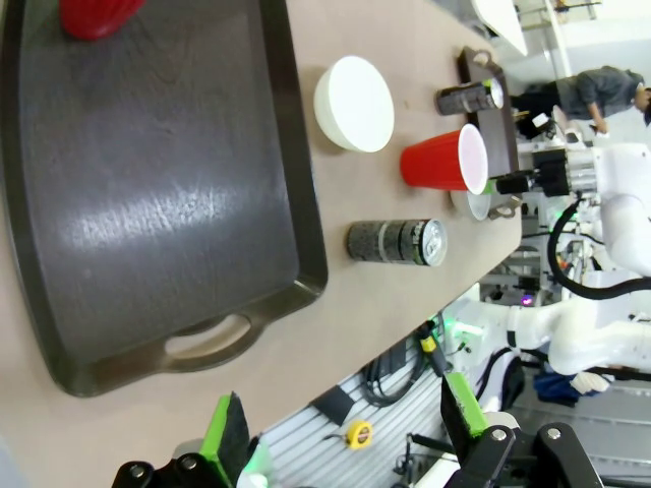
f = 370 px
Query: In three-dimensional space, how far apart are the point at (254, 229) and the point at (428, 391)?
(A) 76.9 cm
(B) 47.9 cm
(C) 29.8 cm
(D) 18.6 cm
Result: A
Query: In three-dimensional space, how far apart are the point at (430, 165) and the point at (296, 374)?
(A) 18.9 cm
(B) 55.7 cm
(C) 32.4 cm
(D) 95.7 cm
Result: C
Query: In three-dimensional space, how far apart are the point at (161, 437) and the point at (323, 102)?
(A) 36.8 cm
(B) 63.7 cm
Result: A
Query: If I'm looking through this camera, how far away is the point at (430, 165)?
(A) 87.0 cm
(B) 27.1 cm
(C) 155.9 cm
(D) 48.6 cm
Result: D
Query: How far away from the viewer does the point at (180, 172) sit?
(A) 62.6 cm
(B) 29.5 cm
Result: B
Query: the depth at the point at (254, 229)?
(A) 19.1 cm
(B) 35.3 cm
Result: B
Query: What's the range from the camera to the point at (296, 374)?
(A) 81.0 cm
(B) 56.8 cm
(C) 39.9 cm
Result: C
